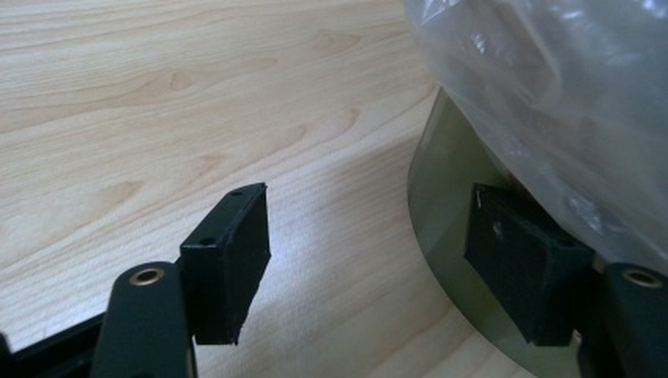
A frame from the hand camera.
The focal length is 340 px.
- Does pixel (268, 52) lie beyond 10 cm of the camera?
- Yep.
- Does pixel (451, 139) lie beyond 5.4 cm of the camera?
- Yep.
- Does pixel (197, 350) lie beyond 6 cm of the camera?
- Yep.
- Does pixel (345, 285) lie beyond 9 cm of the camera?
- Yep.
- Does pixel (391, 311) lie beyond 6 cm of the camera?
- Yep.
